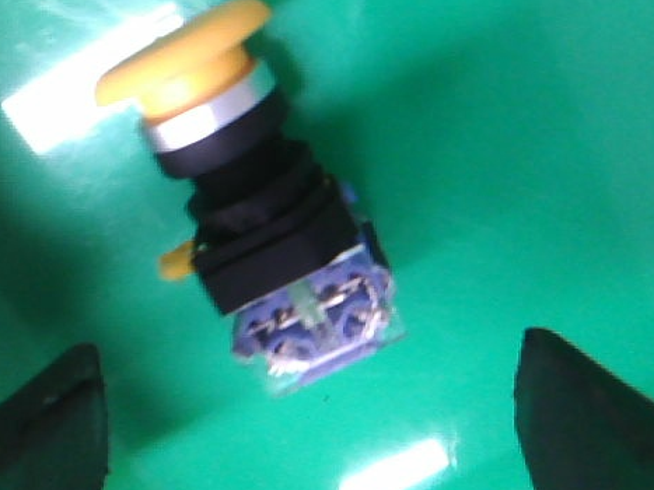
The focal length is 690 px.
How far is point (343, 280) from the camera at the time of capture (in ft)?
0.466

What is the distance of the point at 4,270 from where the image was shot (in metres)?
0.166

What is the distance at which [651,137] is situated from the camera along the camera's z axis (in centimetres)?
16.9

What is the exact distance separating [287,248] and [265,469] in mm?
84

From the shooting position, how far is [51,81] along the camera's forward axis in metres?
0.152

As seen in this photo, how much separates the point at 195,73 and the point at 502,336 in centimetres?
10.8

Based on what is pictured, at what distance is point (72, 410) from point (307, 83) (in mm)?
89

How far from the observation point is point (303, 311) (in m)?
0.143

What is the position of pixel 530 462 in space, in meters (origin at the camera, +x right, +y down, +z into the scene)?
(0.032, 0.034, 0.114)

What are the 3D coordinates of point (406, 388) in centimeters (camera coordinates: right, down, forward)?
(2.1, 3.8, 18.8)

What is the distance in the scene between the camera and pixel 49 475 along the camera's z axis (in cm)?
9.1

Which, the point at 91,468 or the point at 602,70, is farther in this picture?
the point at 602,70

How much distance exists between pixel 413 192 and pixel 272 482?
9.0 centimetres

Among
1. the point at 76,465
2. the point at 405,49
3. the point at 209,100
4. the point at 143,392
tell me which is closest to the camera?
the point at 76,465

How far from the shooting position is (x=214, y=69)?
123 millimetres

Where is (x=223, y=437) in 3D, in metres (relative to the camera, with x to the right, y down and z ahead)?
(-0.028, 0.051, 0.188)

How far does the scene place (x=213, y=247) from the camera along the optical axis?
13.7 cm

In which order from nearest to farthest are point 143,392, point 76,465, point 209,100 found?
point 76,465
point 209,100
point 143,392

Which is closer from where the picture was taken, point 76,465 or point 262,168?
point 76,465

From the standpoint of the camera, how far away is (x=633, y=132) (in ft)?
0.550

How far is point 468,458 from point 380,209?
0.255 feet

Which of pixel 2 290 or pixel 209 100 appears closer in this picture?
pixel 209 100
